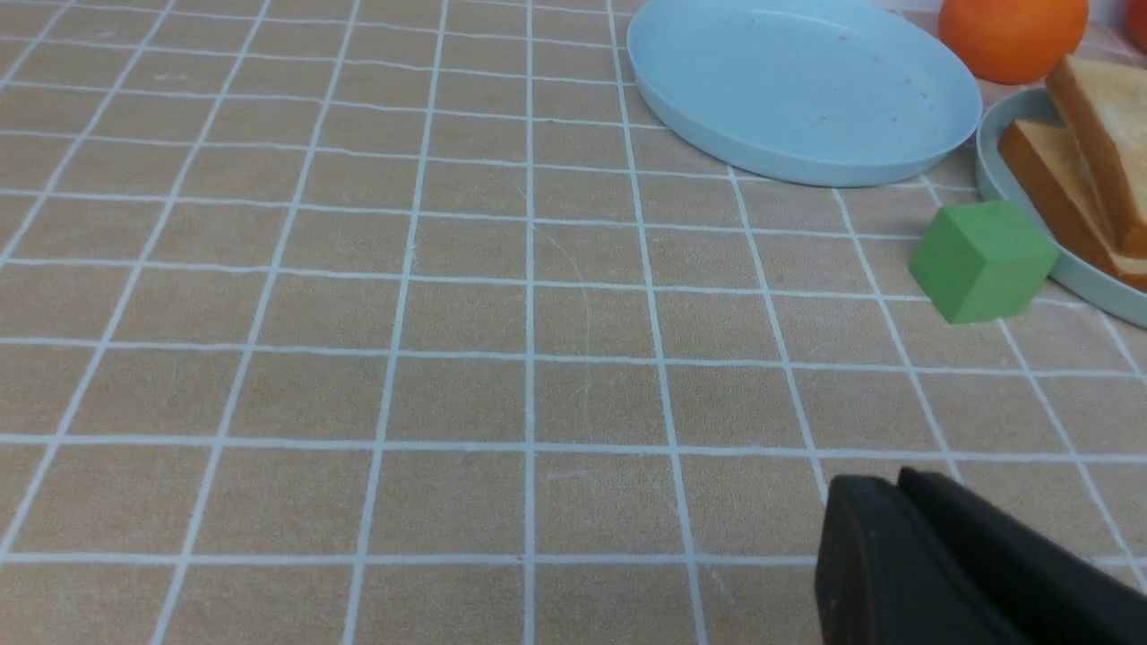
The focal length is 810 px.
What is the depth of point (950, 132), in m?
0.41
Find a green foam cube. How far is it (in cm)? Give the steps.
Position in the image: (986, 256)
Endpoints: (947, 320), (1015, 205)
Apparent size = √((1015 - 947)² + (320 - 205)²) = 134 px
Real size ≈ 5.2 cm
Distance from the camera = focal length × real size / apparent size = 810 × 5.2 / 134 = 31.4 cm
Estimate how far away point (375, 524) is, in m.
0.24
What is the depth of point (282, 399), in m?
0.27
